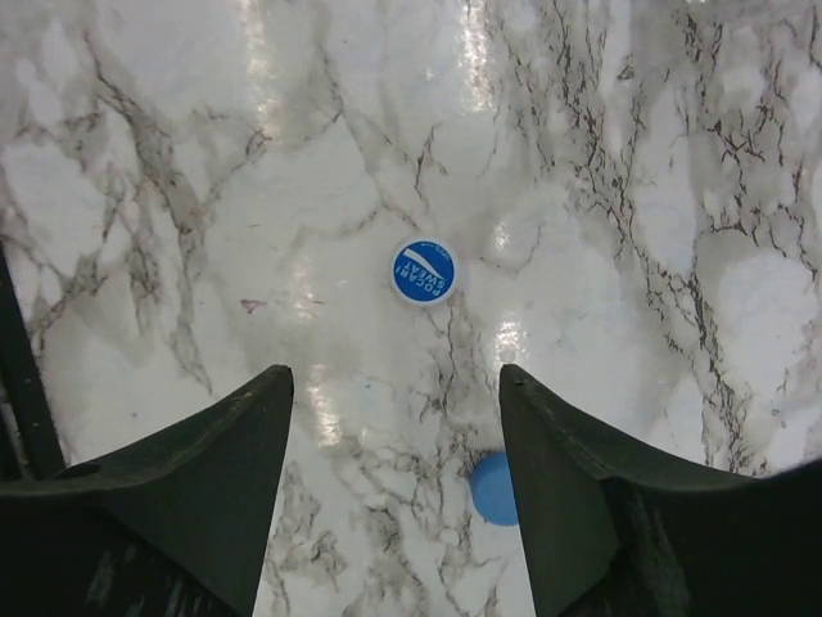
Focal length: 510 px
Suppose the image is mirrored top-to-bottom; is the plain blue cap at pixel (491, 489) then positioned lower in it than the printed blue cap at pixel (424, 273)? no
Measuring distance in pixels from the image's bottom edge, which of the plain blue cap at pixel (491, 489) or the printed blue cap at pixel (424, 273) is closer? the plain blue cap
